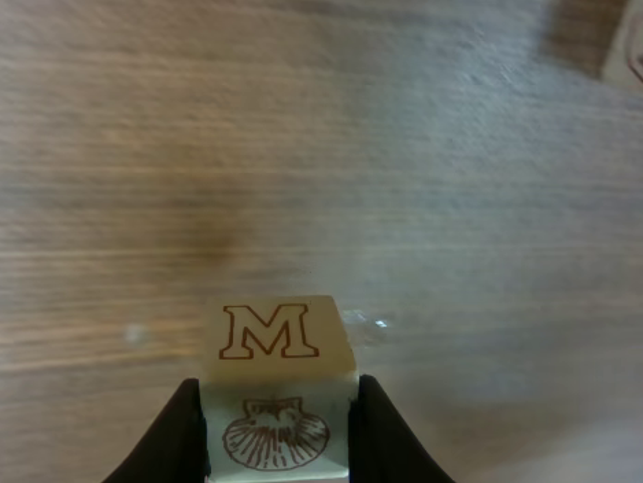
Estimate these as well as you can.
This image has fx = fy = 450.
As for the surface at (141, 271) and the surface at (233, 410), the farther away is the surface at (141, 271).
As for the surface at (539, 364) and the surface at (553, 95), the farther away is the surface at (539, 364).
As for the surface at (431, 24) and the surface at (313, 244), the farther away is the surface at (313, 244).
